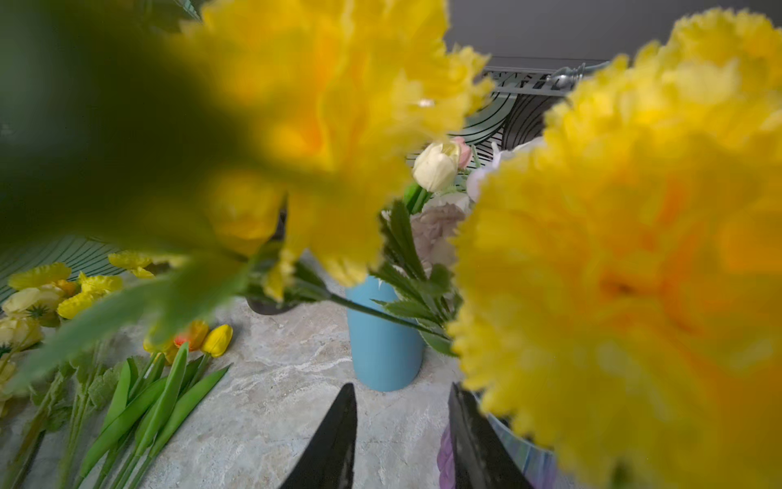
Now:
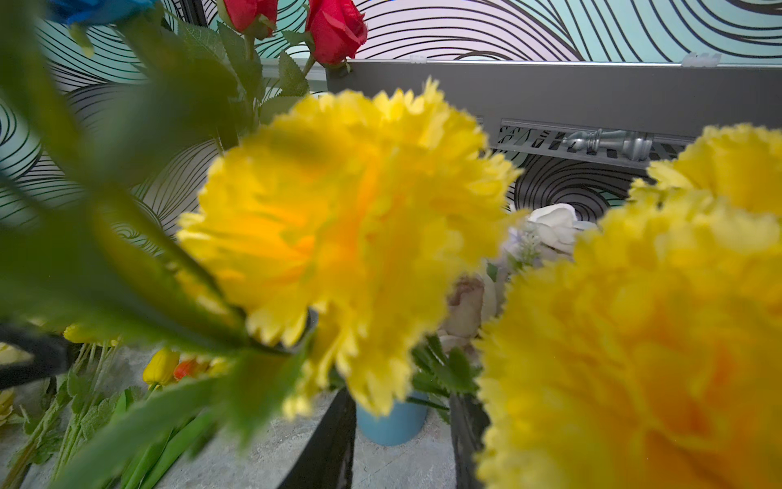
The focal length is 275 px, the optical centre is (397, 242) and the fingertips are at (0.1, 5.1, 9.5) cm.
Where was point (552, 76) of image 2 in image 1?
[536, 9]
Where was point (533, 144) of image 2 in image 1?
[517, 85]
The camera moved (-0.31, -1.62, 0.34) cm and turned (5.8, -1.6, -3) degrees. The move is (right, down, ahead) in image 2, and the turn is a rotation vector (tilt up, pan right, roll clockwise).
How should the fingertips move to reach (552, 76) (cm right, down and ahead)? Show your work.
Match in image 1: (536, 9)
Lens distortion: small
Corrected for the turn = (536, 9) rotated by (-5.8, 1.6, 3) degrees = (546, 57)
Disparity in y = 57 − 76 = -19 px
Pixels from centre = 57 − 242 = -185 px
Depth = (focal length × move down − pixels from centre × move ahead) / disparity = (275 × (-1.62) − (-185) × 0.34) / (-19) = (-445.5 − (-62.9)) / (-19) = -382.6 / (-19) = 20.1 cm
Right of the camera ≈ 11.2 cm
Down from the camera ≈ -11.3 cm
Offset = (right, down, depth) − fingertips = (11.2, -11.3, 20.1) − (0.1, 5.1, 9.5) = (11.1, -16.4, 10.6) cm
Between the fingers? no
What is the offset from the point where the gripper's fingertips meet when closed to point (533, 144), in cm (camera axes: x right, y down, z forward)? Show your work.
Match in image 1: (517, 85)
Lens distortion: small, but non-square pixels can throw off triangulation
Depth ≈ 23.7 cm
Right of the camera ≈ 11.6 cm
Down from the camera ≈ -7.8 cm
Offset = (right, down, depth) − fingertips = (11.6, -7.8, 23.7) − (0.1, 5.1, 9.5) = (11.5, -12.9, 14.2) cm
Between the fingers? no
